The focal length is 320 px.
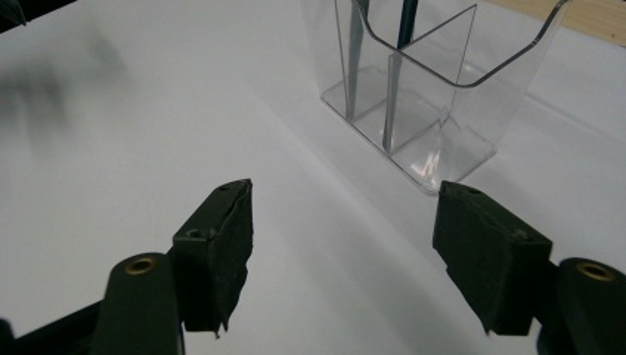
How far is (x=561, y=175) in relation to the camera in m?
0.19

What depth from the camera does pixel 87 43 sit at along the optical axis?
1.261ft

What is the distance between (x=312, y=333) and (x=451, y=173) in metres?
0.12

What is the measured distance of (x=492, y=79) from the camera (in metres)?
0.13

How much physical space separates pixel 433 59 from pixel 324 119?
96mm

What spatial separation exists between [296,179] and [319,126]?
5.0 centimetres

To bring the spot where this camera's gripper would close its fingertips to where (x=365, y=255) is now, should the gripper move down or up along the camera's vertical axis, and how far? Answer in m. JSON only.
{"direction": "down", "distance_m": 0.036}

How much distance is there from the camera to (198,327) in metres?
0.07

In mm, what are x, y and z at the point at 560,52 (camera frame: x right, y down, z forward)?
(192, -97, 245)

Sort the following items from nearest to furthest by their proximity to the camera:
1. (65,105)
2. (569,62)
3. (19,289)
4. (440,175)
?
(440,175) → (19,289) → (569,62) → (65,105)

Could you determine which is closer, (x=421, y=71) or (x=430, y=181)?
(x=421, y=71)

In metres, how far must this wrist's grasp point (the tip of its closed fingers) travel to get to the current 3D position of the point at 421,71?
0.07

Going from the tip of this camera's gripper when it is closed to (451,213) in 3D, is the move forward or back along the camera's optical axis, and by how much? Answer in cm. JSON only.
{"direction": "back", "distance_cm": 2.1}

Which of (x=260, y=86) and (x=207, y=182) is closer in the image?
(x=207, y=182)

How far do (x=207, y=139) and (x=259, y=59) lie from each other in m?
0.10

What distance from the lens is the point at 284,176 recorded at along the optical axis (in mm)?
224

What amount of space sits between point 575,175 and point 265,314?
0.20 metres

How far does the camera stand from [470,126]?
6.04 inches

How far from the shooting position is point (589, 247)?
165 mm

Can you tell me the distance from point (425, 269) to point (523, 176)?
8.6 centimetres

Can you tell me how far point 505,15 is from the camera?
156mm

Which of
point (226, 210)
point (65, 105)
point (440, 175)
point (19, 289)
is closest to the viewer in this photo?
point (226, 210)

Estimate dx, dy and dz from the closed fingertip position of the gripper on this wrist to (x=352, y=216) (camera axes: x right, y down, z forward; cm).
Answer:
(1.6, 1.5, 8.6)

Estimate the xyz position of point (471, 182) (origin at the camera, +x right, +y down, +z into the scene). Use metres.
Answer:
(0.099, 0.002, 0.197)

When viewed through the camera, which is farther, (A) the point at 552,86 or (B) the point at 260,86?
(B) the point at 260,86

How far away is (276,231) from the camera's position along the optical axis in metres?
0.20

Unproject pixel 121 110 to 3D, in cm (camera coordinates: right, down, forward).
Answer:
(-18.0, -6.5, 30.2)
